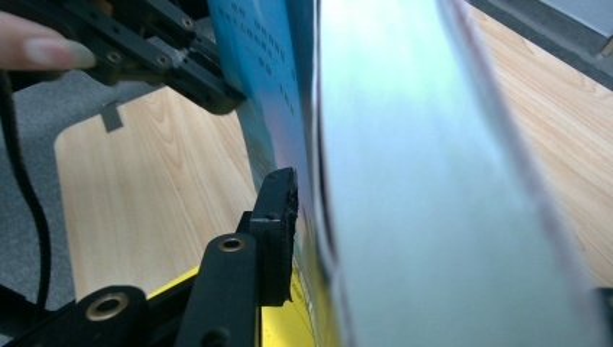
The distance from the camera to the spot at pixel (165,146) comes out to 36.6 centimeters.
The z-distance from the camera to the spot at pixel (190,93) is 17.5 centimeters.
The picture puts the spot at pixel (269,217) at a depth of 7.7 centimeters.
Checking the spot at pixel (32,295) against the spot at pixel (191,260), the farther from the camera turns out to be the spot at pixel (32,295).
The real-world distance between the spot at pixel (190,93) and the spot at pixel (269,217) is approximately 12.5 centimeters.
